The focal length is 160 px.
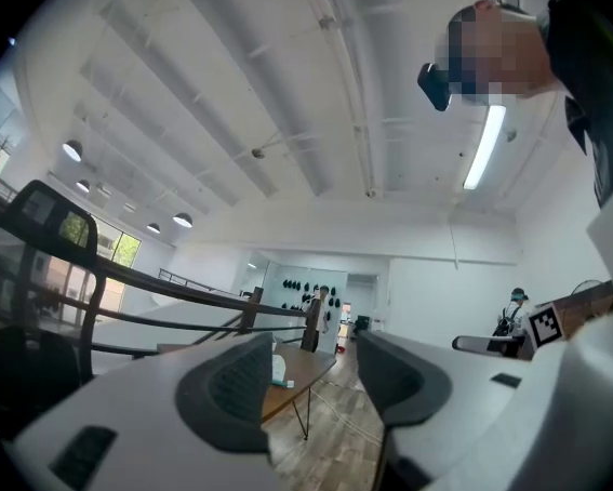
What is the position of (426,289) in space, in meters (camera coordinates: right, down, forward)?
(1.877, 0.678, 2.117)

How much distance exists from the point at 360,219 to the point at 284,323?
3.762 m

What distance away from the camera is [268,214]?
4.219 metres

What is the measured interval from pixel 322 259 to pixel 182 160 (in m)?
4.708

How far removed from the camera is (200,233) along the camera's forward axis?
526.7 cm

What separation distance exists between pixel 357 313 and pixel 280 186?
531.1 cm

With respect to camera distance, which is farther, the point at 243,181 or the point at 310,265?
the point at 310,265

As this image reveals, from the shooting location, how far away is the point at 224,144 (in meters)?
2.927

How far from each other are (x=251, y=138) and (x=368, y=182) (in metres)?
2.432

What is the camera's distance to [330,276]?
4.884 m

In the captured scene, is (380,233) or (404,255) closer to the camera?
(404,255)

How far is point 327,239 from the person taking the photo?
10.435 ft

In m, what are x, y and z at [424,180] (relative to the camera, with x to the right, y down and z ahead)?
(2.159, -1.243, 2.481)

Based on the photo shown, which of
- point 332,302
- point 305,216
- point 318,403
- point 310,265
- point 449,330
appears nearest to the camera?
point 318,403

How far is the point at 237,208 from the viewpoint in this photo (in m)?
4.955

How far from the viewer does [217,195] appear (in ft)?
14.543

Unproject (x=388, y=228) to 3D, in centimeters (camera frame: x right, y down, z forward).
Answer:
(150.3, -31.9, 276.5)

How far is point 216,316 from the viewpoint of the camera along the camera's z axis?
257.9cm

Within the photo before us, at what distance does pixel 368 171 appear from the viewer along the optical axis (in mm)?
2578

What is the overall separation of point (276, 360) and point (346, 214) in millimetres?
3005

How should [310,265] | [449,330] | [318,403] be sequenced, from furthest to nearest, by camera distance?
[310,265], [449,330], [318,403]

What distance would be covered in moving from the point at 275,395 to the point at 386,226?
2.972m

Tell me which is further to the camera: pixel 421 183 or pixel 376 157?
pixel 421 183
